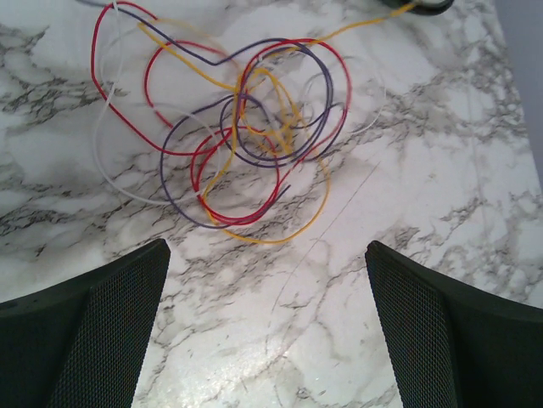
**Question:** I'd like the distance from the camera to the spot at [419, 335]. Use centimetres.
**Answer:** 9.7

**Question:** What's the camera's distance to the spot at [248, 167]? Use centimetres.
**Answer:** 26.5

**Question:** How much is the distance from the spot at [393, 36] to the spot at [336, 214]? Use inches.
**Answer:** 8.8

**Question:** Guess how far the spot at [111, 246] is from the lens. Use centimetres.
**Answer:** 21.1

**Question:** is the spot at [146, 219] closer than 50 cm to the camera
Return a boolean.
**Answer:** true

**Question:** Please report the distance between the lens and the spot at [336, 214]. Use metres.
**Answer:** 0.303

